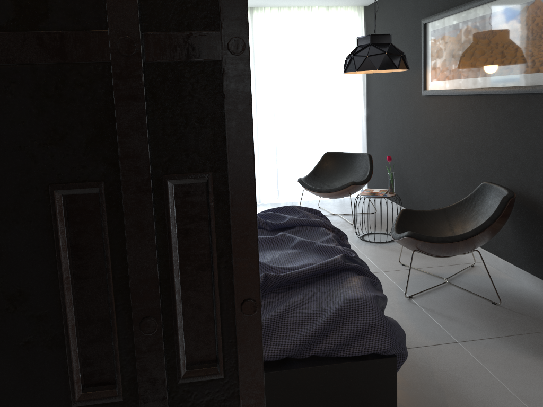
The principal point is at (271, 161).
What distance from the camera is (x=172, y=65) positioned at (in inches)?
22.4

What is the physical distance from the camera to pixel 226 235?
1.99 ft

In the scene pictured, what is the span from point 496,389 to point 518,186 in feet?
5.25

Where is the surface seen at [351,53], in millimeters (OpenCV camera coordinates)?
(732, -989, 4267)

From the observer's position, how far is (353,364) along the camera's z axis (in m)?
1.83

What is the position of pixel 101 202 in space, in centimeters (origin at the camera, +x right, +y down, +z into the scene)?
(-20, 5, 55)

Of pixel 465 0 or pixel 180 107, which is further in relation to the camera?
pixel 465 0

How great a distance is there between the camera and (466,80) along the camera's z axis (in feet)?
12.6

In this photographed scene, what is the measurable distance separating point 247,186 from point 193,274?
140mm

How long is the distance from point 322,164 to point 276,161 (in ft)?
2.33

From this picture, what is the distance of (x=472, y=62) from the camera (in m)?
3.75

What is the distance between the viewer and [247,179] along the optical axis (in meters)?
0.60

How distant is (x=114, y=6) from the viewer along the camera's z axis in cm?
53

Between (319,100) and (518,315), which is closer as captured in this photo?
(518,315)

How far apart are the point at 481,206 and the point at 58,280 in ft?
11.2

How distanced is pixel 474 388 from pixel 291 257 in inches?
41.0

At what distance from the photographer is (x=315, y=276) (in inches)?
87.6

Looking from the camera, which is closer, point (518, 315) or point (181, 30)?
point (181, 30)

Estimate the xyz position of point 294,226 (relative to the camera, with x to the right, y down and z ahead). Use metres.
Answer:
(0.14, 0.40, 2.89)

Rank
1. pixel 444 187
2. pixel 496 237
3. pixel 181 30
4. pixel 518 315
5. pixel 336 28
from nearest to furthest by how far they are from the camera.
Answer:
pixel 181 30
pixel 518 315
pixel 496 237
pixel 444 187
pixel 336 28

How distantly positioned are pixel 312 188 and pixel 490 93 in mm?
2160

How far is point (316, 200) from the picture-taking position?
6223mm

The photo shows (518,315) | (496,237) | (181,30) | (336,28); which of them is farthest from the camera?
(336,28)
